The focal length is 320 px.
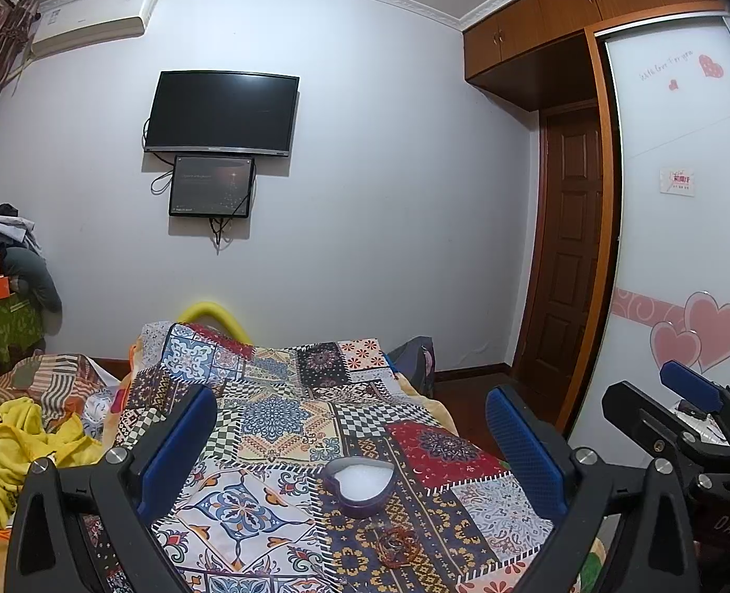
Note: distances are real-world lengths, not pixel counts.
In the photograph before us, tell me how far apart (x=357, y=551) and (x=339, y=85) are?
6.062 feet

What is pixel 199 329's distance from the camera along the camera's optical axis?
847 millimetres

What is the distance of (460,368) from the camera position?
2162mm

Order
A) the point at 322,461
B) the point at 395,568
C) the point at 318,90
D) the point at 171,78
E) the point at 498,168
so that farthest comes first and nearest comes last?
the point at 498,168 > the point at 318,90 > the point at 171,78 > the point at 322,461 > the point at 395,568

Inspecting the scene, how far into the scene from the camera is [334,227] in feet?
5.328

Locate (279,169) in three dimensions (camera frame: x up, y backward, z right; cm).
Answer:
(62.3, -146.1, -41.7)

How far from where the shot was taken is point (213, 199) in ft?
4.311

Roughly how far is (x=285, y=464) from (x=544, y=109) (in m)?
2.555

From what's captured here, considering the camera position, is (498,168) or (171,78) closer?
(171,78)

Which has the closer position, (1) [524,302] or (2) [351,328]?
(2) [351,328]

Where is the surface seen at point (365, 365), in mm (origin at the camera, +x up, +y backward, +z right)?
(-209, -959, 2)

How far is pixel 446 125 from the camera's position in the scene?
1724 millimetres

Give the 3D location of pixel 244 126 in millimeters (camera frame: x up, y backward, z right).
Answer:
(800, -1287, -559)

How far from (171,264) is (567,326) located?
2297 millimetres

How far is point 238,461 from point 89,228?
1.518 meters

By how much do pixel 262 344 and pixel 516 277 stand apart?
1783mm

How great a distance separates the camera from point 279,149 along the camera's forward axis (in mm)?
1377

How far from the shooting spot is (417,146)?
5.537ft

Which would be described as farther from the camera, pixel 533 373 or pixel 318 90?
pixel 533 373

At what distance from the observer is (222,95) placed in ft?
3.956

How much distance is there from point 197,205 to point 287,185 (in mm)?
455

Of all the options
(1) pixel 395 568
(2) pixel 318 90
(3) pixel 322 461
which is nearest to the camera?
(1) pixel 395 568

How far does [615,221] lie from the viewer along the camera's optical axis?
0.934 metres
